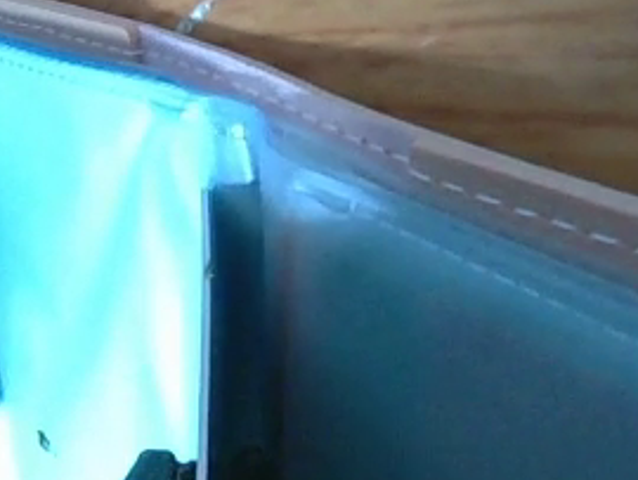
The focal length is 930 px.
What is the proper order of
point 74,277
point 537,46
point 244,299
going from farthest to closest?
point 74,277 → point 244,299 → point 537,46

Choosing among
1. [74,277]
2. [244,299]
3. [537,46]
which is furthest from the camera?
[74,277]

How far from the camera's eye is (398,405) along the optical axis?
9.1 centimetres

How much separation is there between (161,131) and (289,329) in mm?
25

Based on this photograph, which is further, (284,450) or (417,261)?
(284,450)

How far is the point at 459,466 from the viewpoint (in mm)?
88

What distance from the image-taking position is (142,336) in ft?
0.38

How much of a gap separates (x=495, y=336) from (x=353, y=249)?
1.6cm

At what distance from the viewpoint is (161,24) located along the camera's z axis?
10.3 centimetres

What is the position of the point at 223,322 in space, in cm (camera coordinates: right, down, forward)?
(-1.0, 0.9, 9.7)

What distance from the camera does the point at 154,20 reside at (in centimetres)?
10.4

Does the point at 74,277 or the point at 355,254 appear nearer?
the point at 355,254

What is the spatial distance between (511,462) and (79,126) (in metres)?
0.06

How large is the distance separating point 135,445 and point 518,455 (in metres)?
0.06

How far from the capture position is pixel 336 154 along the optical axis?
0.09 metres

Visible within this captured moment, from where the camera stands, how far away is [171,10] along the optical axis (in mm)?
101

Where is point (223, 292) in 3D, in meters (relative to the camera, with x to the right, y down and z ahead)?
(-0.010, 0.005, 0.097)

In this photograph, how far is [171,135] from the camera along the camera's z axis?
3.79 inches

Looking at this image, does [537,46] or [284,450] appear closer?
[537,46]

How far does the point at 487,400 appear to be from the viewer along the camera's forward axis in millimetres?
83

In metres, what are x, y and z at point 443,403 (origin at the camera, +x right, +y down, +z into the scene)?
(0.011, 0.015, 0.087)

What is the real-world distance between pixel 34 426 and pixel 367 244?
83mm
